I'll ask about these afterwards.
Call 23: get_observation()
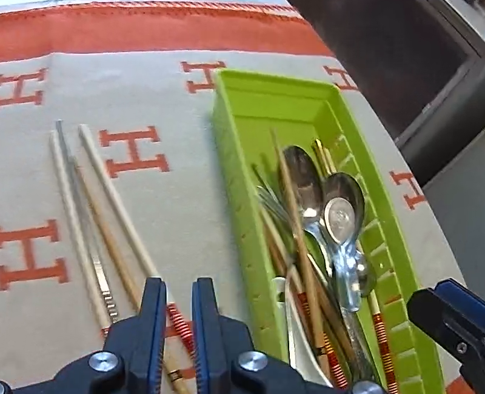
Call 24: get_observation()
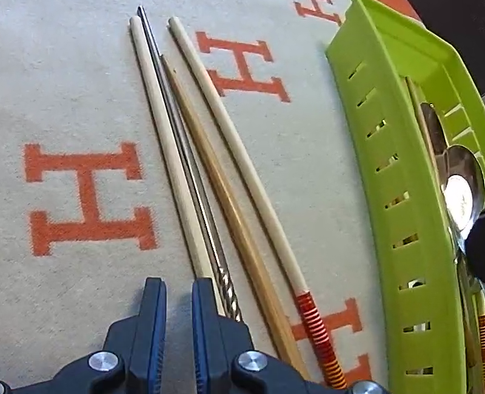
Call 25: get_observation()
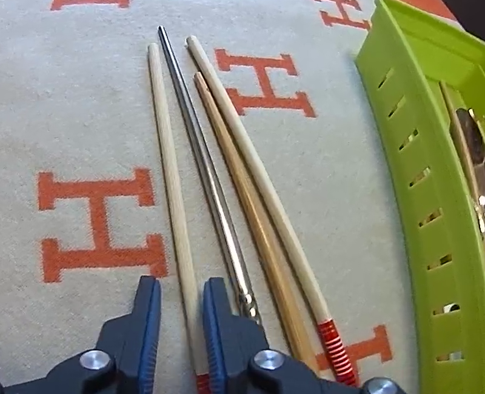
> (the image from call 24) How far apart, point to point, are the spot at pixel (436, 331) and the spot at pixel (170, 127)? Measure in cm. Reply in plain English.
Between the spot at pixel (436, 331) and the spot at pixel (170, 127), the distance is 14.7 cm.
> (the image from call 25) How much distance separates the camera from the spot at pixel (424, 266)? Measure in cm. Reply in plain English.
The estimated depth of the spot at pixel (424, 266) from the camera is 15.6 cm.
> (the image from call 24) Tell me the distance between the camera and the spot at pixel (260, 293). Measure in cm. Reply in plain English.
By my estimate, the spot at pixel (260, 293) is 14.6 cm from the camera.
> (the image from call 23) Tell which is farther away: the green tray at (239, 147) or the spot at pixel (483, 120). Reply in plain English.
Comparing how far the green tray at (239, 147) and the spot at pixel (483, 120) are from the camera, the farther is the spot at pixel (483, 120).
